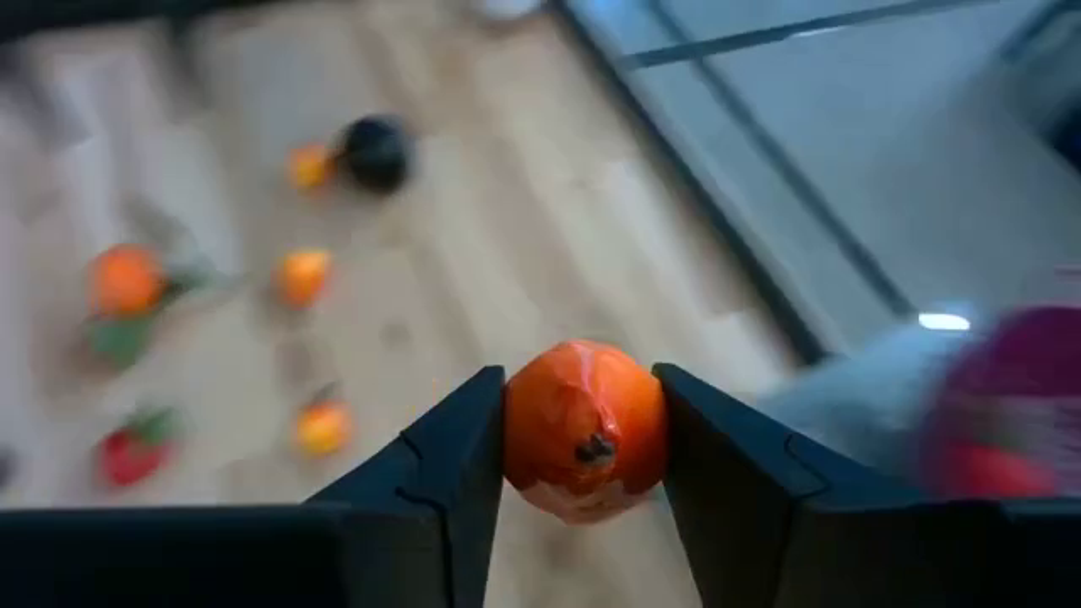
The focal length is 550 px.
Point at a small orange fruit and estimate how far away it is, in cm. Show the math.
Position in the image: (583, 429)
Edge pixels: (586, 340), (586, 524)
Apparent size = 524 - 340 = 184 px
Actual size ≈ 3.1 cm
Distance from the camera = focal length * actual size / apparent size = 550 * 3.1 / 184 = 9.3 cm
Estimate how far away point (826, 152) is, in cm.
184.3
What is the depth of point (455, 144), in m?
0.476
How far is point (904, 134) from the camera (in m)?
1.962
